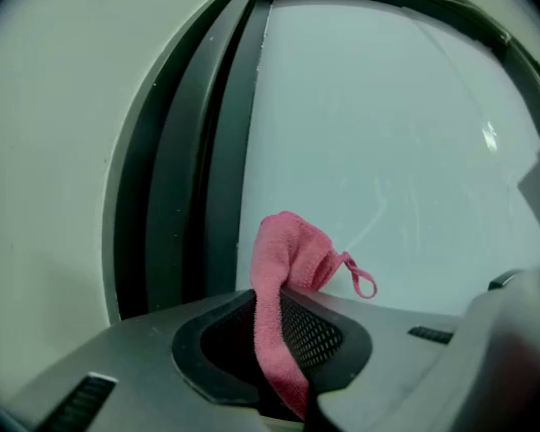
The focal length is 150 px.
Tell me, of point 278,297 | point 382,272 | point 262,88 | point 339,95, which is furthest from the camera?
point 262,88

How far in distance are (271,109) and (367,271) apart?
0.206m

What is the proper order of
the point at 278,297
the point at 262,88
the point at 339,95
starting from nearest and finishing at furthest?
the point at 278,297 → the point at 339,95 → the point at 262,88

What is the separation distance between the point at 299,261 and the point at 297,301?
0.103 ft

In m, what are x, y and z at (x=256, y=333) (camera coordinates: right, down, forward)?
(-0.009, 0.084, 0.093)

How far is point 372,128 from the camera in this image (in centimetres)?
13.6

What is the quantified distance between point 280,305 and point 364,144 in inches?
6.70

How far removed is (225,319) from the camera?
64 millimetres

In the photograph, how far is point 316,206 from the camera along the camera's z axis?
0.142m

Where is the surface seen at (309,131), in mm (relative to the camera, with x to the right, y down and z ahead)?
(43, -92, 151)

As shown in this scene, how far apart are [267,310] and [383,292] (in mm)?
124

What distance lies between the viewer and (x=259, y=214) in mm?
152

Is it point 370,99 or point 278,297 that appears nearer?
point 278,297

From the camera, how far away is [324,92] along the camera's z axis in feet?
0.496

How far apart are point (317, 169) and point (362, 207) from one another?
0.058m

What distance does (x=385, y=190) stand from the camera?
0.425 ft

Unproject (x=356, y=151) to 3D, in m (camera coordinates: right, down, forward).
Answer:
(0.090, -0.066, 0.139)

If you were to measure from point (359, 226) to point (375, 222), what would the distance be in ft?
0.056

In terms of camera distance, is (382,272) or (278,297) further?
(382,272)

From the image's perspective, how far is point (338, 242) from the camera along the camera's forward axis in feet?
0.441

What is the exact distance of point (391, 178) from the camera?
0.129 metres

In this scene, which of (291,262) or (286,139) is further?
(286,139)

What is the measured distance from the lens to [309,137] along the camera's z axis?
15.0 centimetres
